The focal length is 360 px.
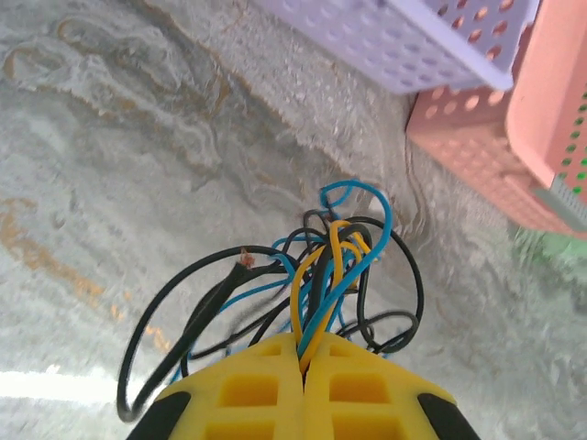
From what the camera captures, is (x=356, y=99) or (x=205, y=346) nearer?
(x=205, y=346)

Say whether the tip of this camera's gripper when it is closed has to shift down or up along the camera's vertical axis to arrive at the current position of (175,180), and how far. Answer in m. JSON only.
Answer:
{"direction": "up", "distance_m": 0.056}

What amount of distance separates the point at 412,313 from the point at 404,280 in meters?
0.031

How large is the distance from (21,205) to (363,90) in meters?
0.204

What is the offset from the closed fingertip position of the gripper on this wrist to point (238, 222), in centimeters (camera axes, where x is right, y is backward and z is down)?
(-3.6, -11.4, -3.4)

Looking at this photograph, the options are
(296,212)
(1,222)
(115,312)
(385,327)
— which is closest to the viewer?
(1,222)

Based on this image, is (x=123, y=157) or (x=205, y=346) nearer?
(x=123, y=157)

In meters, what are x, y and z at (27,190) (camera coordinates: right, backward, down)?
(-0.118, -0.155, -0.013)

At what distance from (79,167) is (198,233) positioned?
6.4 cm

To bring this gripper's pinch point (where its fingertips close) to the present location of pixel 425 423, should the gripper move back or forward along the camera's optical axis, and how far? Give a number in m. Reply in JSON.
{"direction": "back", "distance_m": 0.038}

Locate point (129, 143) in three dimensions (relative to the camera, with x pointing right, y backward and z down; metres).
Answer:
(-0.082, -0.174, -0.037)

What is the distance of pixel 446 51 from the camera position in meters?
0.167

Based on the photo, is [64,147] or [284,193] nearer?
[64,147]

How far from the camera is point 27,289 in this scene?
158 mm

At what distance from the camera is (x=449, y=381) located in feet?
1.068

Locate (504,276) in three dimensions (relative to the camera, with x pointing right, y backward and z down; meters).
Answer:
(0.206, -0.355, 0.055)

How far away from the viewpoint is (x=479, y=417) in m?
0.356

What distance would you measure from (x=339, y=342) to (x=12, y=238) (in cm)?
15.2

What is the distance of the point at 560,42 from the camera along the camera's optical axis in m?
0.359

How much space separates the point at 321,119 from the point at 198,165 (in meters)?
0.084

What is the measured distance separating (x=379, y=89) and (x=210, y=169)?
0.437ft

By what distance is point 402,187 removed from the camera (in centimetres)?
27.0

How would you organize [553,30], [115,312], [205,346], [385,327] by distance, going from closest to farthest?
[115,312] → [205,346] → [385,327] → [553,30]

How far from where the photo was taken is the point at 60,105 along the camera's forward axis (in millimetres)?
158

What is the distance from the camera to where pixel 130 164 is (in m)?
0.175

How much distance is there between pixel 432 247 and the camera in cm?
29.5

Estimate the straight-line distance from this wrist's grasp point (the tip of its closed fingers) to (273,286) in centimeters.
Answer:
13.0
